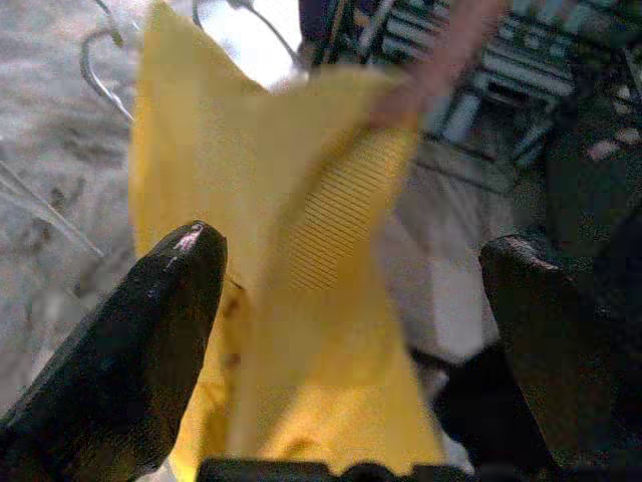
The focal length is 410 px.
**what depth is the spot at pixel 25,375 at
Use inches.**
~29.7 inches

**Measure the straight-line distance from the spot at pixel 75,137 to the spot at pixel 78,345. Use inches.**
~46.6 inches

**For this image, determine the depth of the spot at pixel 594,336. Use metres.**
~0.066 metres

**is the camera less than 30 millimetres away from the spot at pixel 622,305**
No

